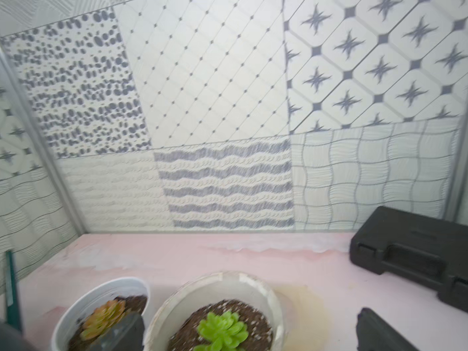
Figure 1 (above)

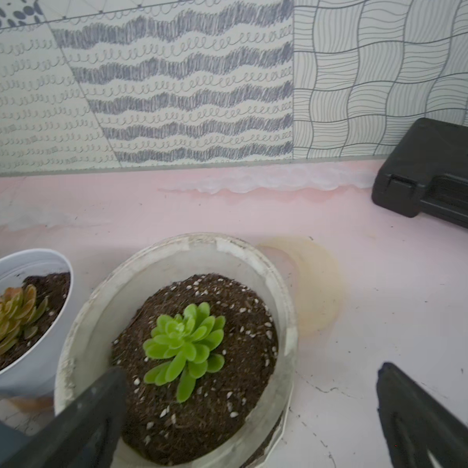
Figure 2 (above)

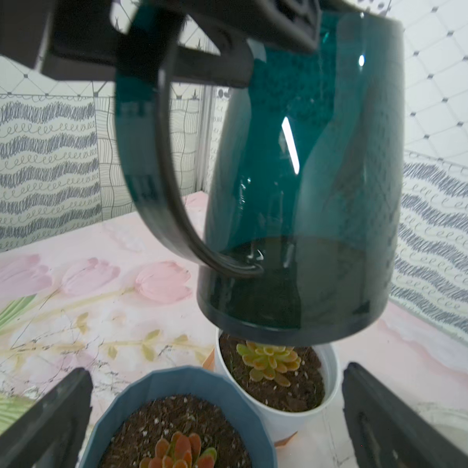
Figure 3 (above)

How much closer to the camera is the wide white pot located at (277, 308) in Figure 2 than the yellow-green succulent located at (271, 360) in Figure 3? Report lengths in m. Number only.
0.070

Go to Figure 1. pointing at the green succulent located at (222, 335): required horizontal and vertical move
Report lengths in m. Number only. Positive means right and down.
(-0.031, +0.174)

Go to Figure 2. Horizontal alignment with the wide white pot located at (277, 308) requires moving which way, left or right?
right

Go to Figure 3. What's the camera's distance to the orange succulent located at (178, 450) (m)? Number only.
0.199

